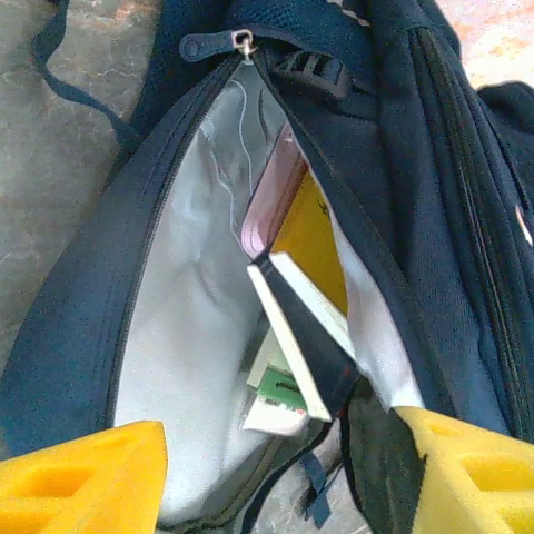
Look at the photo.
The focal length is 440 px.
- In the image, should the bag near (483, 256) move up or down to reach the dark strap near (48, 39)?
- up
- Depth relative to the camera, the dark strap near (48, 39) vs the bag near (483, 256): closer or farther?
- farther
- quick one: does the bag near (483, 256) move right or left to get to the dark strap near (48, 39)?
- left
